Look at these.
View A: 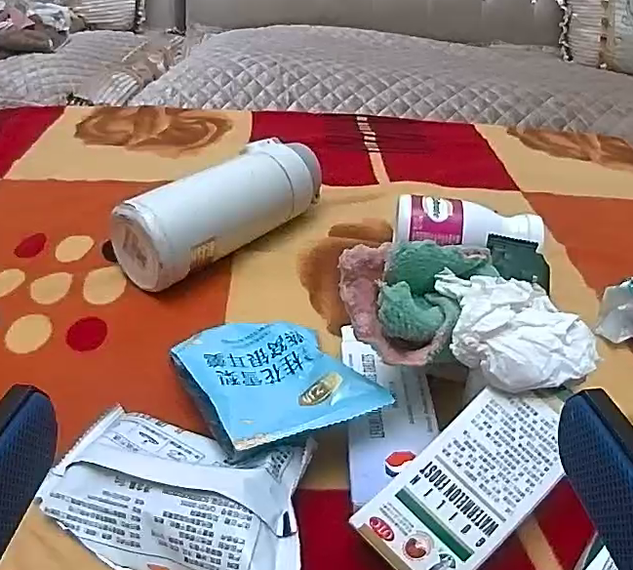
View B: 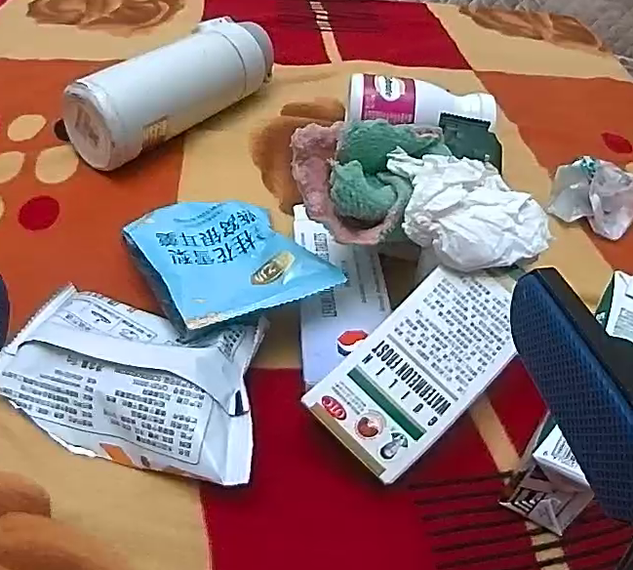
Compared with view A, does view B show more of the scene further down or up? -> Down.
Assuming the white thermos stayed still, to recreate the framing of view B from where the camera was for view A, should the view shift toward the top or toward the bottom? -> Toward the bottom.
